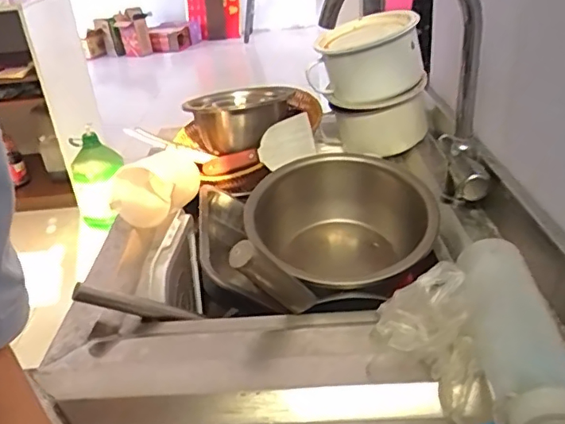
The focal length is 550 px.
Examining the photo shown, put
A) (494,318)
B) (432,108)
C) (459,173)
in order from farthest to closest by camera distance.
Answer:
(432,108)
(459,173)
(494,318)

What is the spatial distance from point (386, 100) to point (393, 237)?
237 mm

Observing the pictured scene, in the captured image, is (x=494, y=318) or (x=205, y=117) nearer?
(x=494, y=318)

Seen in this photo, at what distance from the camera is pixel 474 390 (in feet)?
1.563

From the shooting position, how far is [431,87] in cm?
103.4

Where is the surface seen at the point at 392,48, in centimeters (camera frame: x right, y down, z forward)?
(17.8, -26.5, 89.6)

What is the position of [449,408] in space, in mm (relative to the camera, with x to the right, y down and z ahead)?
(146, 172, 483)

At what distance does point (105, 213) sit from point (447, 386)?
1.941 m

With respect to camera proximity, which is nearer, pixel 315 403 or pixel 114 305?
pixel 315 403

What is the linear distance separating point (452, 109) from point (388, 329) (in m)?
0.570

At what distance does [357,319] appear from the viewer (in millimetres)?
605

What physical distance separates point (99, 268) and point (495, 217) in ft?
1.694

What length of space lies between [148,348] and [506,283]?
354mm

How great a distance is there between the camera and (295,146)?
34.50 inches

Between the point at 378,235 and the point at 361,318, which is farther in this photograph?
the point at 378,235

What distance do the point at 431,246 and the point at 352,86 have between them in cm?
34.4

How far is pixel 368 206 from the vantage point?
0.842 metres

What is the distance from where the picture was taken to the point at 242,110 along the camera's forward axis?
904 millimetres

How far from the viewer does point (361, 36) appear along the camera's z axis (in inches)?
38.69

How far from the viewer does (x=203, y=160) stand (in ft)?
2.983

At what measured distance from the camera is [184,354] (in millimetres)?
550

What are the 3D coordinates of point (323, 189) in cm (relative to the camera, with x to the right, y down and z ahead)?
(5.9, -3.2, 78.5)

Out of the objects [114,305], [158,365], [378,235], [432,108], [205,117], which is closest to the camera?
[158,365]
